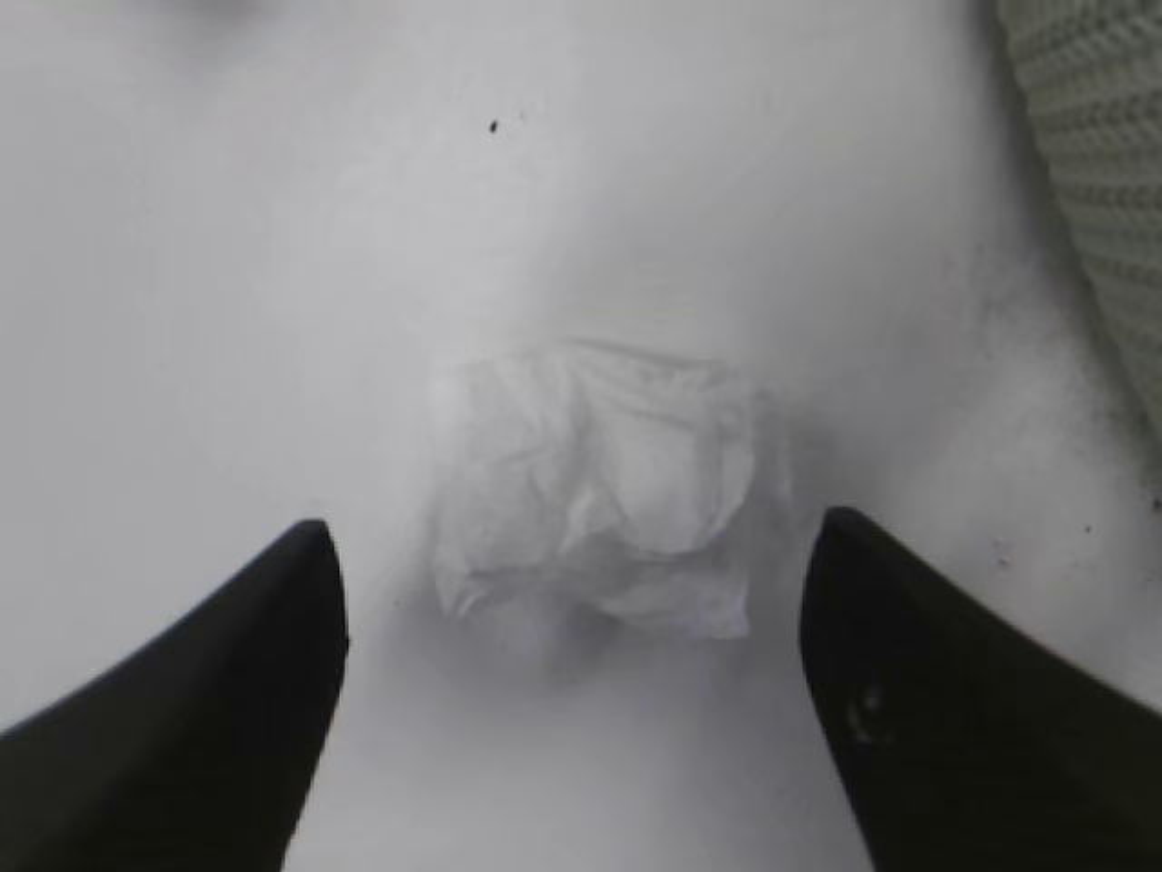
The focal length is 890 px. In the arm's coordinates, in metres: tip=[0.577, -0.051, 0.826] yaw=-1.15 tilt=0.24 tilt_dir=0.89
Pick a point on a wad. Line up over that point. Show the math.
Wad: at (598, 482)
Going straight down, the gripper lands at: (593, 513)
Error right in the image ~ 0.000 m
Error up in the image ~ 0.005 m
Image right, in the arm's axes = (cos(yaw), sin(yaw)) = (cos(-1.15), sin(-1.15)) = (0.408, -0.913)
Image up, in the arm's axes = (-sin(yaw), cos(yaw)) = (0.913, 0.408)
Move = error right * image right + error up * image up = 0.000 * (0.408, -0.913) + 0.005 * (0.913, 0.408) = (0.005, 0.002) m
New position = tip + move = (0.577, -0.051) + (0.005, 0.002) = (0.582, -0.049) m
Distance to move = sqrt(0.005**2 + 0.002**2) = 0.005 m
Already lined up (within 0.02 m)? 0.005 < 0.02, so yes
